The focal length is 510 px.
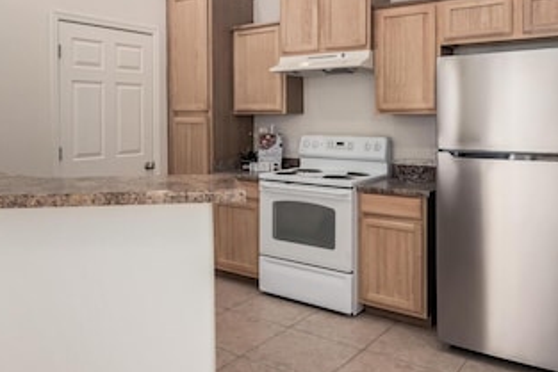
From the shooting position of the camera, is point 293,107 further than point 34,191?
Yes

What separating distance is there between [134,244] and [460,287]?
84.5 inches

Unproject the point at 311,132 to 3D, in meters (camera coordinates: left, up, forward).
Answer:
(-0.26, 0.48, 4.40)

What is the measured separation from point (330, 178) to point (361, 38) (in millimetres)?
1039

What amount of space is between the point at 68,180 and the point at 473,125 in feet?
7.25

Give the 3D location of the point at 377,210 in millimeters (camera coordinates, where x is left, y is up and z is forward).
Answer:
(-640, -146, 3533)

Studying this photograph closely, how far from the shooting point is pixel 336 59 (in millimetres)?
3713

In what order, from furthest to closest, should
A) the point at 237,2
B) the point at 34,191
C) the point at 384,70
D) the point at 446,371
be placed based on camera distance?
1. the point at 237,2
2. the point at 384,70
3. the point at 446,371
4. the point at 34,191

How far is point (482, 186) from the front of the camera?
116 inches

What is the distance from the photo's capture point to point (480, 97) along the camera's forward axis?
9.45 ft

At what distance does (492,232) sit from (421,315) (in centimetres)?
79

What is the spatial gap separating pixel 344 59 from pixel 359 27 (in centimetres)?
25

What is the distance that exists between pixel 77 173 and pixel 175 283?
240 centimetres

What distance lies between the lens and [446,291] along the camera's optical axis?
3.17 meters

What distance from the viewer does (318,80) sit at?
4.30 m

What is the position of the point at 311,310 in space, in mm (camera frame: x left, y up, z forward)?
(-206, -847, 3754)

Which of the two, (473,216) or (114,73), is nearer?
(473,216)

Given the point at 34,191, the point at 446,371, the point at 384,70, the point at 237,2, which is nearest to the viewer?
the point at 34,191

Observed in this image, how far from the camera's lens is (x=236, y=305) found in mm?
3831

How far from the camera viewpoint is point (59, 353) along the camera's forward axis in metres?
1.56

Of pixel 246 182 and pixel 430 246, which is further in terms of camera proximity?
pixel 246 182

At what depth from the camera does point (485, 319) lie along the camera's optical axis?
305cm

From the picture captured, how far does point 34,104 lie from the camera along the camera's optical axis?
11.1 ft
